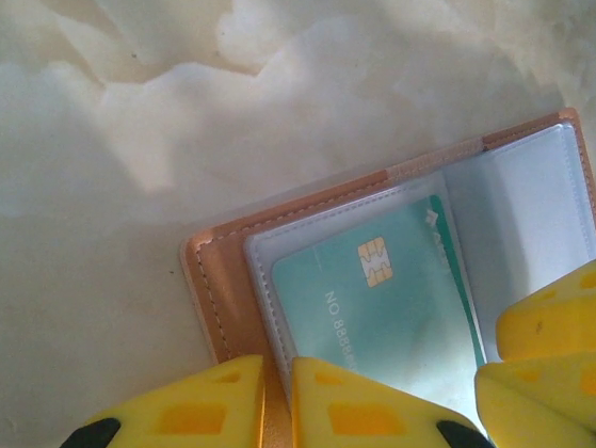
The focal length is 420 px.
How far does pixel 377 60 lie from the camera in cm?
11.8

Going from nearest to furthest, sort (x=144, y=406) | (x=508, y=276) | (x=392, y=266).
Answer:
1. (x=144, y=406)
2. (x=392, y=266)
3. (x=508, y=276)

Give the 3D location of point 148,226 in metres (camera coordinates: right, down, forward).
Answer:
(-0.031, 0.001, 0.086)

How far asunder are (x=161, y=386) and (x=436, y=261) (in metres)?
0.078

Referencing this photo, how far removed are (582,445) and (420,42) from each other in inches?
4.20

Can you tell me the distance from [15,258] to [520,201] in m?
0.144

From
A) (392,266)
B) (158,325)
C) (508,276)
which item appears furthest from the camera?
(508,276)

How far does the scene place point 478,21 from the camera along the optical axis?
140 mm

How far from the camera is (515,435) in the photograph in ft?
0.284

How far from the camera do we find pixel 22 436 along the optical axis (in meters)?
0.074

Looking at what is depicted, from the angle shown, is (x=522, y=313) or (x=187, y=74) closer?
(x=187, y=74)

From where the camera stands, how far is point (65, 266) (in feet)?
0.254

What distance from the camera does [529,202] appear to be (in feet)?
0.475

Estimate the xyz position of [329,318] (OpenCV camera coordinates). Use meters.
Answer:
(0.007, 0.022, 0.099)

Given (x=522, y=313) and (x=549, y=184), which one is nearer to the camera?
(x=522, y=313)

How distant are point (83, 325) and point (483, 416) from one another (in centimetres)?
8.9

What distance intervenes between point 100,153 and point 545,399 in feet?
0.315

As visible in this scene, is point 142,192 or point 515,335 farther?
point 515,335

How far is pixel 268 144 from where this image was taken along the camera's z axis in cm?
10.0

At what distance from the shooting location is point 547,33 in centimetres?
16.0

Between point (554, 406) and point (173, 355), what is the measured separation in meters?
0.073

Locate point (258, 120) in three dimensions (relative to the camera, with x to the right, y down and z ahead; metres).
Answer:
(-0.009, -0.025, 0.099)

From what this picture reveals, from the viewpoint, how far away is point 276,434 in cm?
9.6
